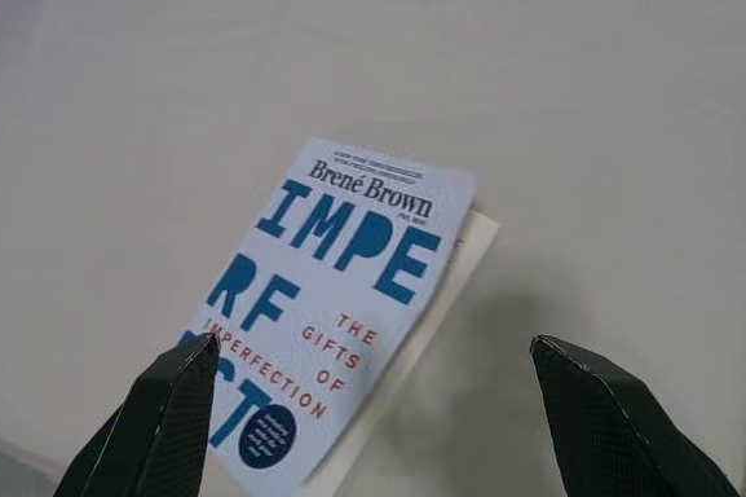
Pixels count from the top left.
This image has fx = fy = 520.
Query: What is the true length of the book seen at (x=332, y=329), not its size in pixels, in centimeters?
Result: 19.9 cm.
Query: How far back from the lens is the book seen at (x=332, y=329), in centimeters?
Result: 28.0 cm.
